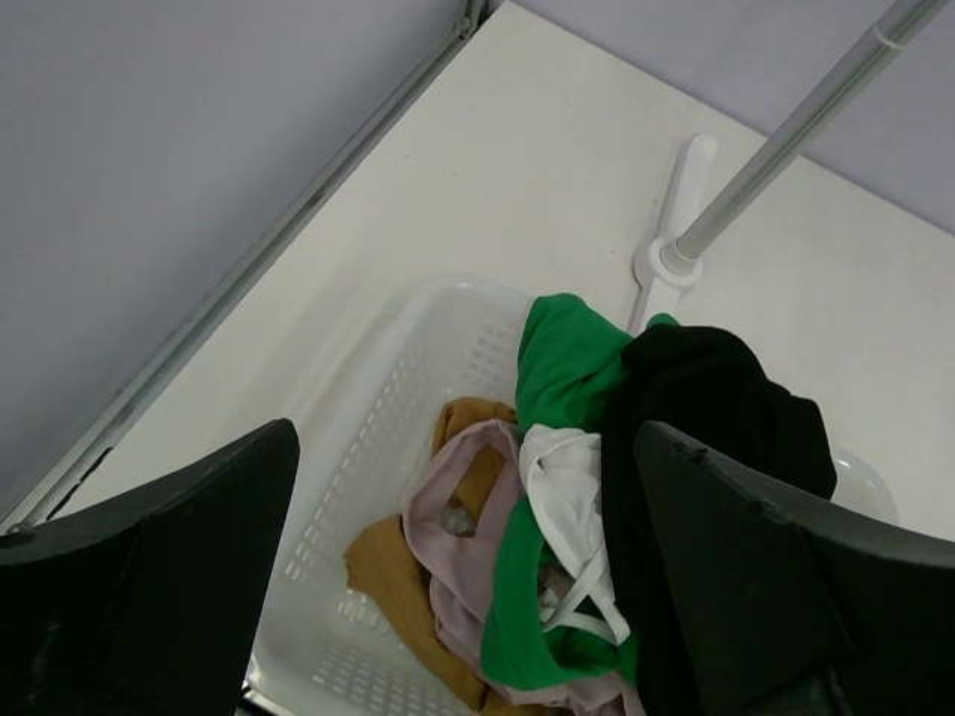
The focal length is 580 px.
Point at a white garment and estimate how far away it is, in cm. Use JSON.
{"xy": [558, 458], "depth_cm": 32.8}
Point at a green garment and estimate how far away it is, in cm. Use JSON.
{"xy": [569, 354], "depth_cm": 36.2}
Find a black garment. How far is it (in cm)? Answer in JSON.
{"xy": [697, 381], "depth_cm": 33.0}
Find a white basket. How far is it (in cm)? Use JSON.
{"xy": [326, 655], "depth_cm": 32.5}
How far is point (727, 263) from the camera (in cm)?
58.5
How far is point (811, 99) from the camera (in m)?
0.373
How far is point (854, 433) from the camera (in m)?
0.526
